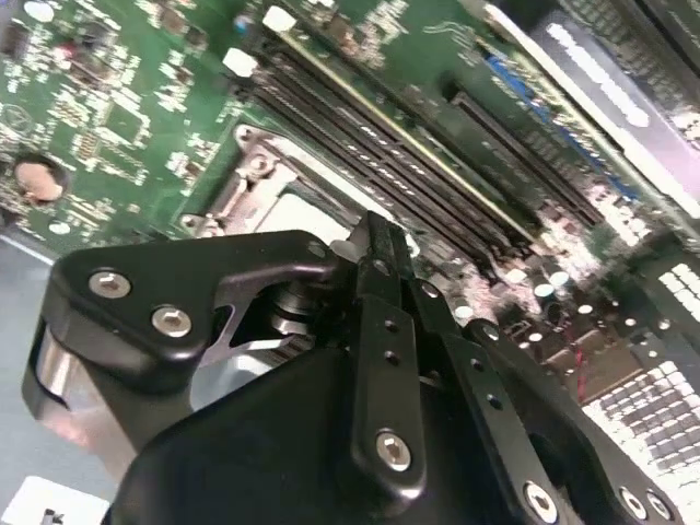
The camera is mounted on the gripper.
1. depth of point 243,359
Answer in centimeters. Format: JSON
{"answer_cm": 26.8}
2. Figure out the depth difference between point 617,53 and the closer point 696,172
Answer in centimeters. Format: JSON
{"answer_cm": 4.8}
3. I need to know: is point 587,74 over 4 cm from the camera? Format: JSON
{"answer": true}
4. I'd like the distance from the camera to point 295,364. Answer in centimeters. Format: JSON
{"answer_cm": 8.0}
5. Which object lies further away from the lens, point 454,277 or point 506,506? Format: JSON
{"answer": "point 454,277"}
